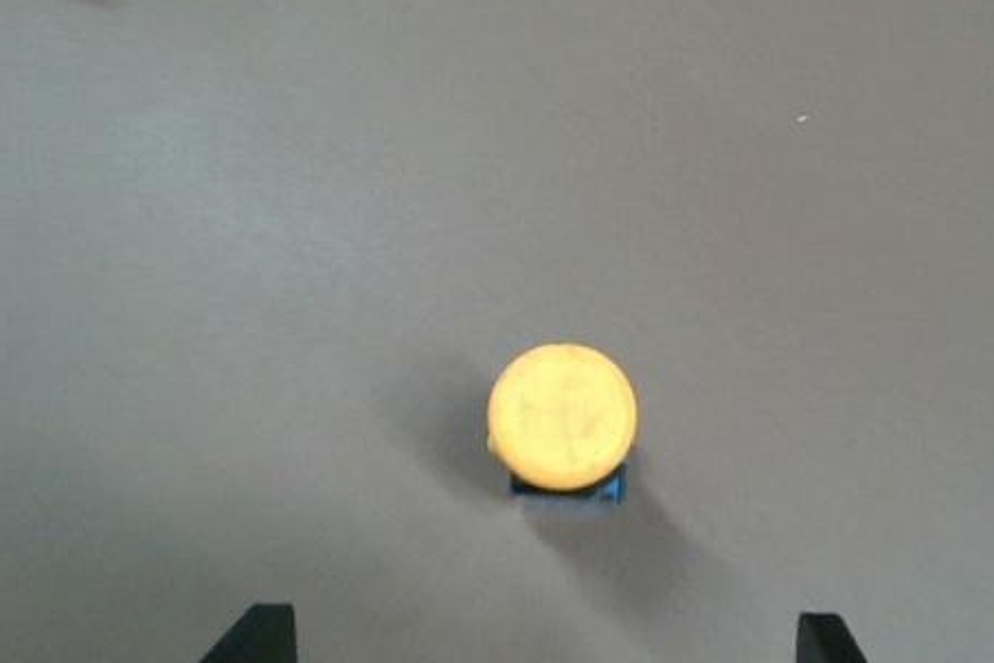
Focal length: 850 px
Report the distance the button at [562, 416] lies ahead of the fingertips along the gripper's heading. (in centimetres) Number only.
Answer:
5.3
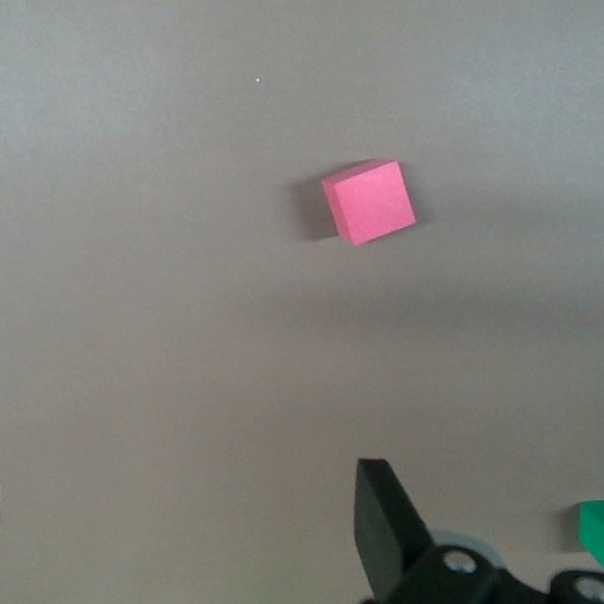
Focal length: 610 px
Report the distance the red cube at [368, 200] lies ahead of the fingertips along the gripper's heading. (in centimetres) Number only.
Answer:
38.5
